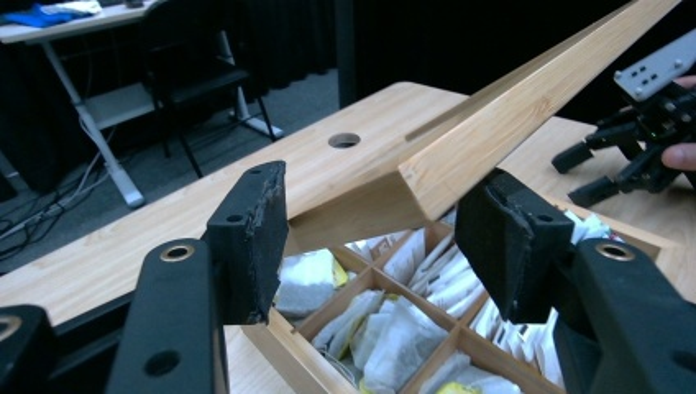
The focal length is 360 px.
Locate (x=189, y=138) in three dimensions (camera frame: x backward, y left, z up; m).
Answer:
(-2.075, 0.926, 0.343)

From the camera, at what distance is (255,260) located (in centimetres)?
8.0

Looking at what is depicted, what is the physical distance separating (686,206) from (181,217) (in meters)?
0.562

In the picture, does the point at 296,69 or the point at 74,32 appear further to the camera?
the point at 296,69

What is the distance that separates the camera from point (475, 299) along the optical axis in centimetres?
22.4

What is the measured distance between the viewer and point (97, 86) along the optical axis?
1876mm

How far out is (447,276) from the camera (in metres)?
0.238

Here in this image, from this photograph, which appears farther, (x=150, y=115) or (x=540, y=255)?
(x=150, y=115)

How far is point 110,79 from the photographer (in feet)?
6.268

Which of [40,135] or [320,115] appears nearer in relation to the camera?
[40,135]

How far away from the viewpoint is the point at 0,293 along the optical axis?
14.07 inches

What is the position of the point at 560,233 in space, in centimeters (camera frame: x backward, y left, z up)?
(-7.5, -4.5, -0.8)

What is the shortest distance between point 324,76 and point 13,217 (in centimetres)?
211.3

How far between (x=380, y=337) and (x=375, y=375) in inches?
0.81

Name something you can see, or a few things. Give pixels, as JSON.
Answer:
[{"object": "lid", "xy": [526, 105]}]

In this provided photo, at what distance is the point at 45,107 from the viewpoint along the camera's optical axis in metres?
1.734

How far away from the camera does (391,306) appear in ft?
0.730

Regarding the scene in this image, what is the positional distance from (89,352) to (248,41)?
2640 mm
